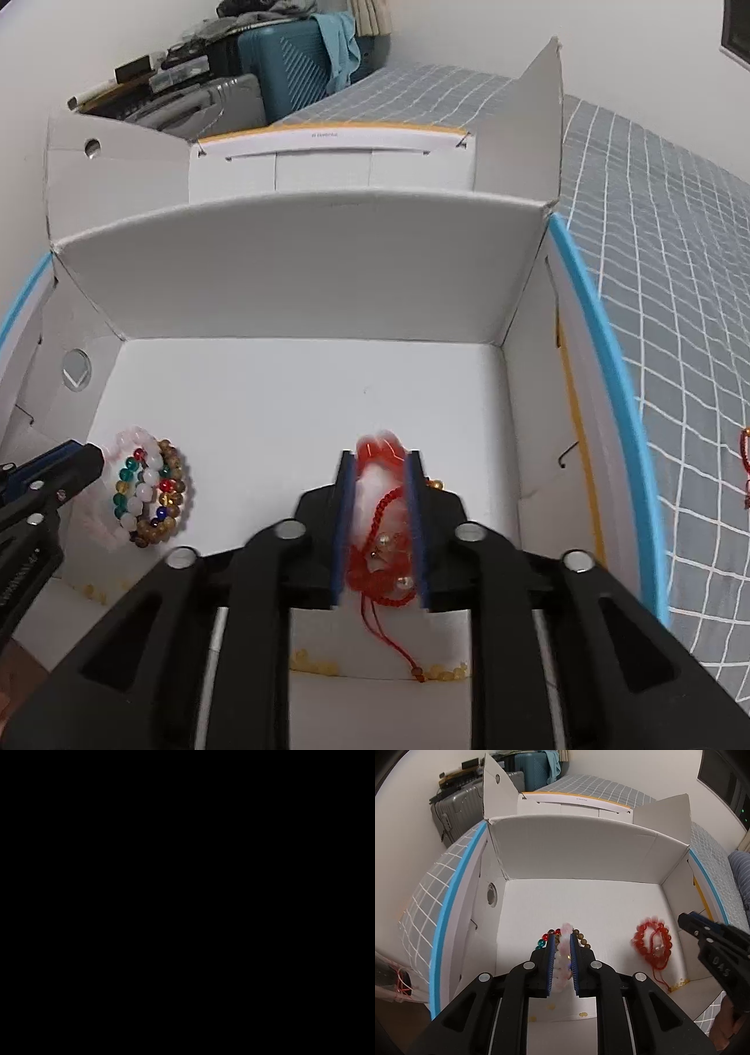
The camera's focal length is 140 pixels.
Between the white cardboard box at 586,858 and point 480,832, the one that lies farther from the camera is the white cardboard box at 586,858.
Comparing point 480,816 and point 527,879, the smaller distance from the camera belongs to point 527,879.
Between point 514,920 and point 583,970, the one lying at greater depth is point 514,920.
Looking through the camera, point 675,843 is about 16.7cm away.
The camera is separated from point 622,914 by 22.1cm.
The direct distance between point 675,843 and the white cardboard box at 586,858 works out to 16.0cm.
